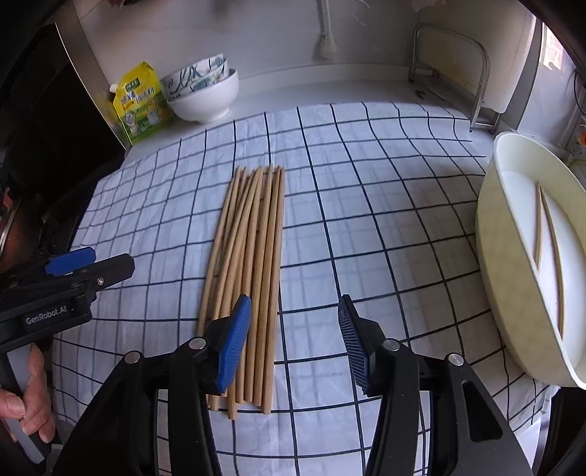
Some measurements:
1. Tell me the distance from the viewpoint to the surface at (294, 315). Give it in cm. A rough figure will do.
The depth is 17 centimetres.
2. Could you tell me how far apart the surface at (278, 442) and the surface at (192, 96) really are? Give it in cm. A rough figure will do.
Straight line: 43 centimetres.
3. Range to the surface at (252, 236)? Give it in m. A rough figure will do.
0.20 metres or so.
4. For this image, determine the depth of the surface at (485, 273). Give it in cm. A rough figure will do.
14 centimetres or so.
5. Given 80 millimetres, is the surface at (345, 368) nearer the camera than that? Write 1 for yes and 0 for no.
0
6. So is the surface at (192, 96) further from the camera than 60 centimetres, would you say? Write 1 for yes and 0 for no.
0
